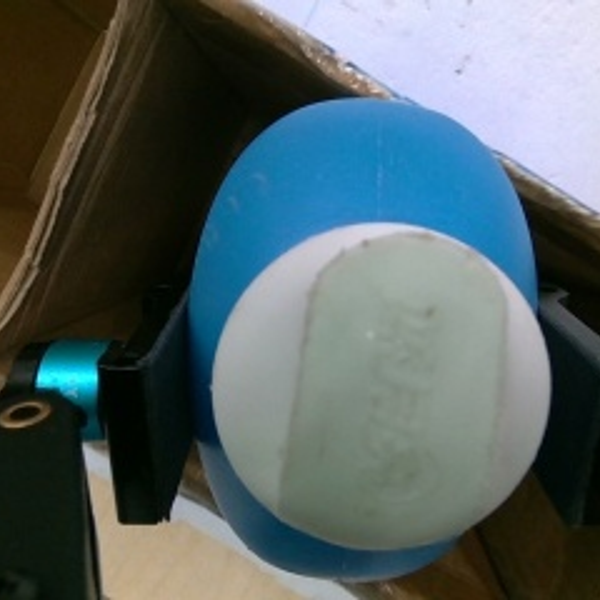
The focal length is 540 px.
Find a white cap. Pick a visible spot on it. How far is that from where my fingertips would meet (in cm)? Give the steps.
Where the fingertips would meet: pixel (346, 336), depth ≈ 11.4 cm
White cap: pixel (383, 368), depth ≈ 6.3 cm
Forward = object depth - fingertip depth = 6.3 - 11.4 = -5.1 cm
Right of the fingertips ≈ 0.0 cm
Down from the fingertips ≈ 0.1 cm
Total distance = sqrt(forward^2 + right^2 + down^2) = sqrt((-5.1)^2 + 0.0^2 + 0.1^2) = 5.1 cm
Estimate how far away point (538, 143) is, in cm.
26.0
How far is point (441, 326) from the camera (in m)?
0.062
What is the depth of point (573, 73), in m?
0.254
